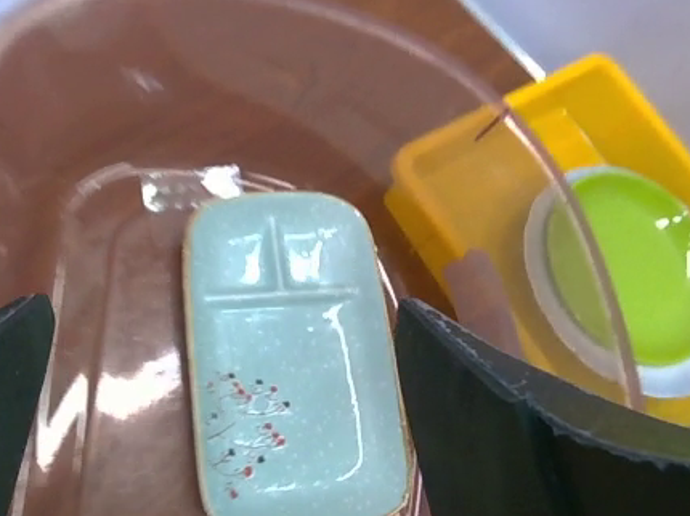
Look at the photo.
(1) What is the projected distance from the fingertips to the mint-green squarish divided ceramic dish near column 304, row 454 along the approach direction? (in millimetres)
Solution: 67
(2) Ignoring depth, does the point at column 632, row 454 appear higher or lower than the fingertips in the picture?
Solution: lower
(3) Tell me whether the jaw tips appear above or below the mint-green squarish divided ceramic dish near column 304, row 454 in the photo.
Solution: above
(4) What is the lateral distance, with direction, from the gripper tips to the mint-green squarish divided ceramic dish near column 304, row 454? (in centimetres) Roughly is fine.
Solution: right by 4
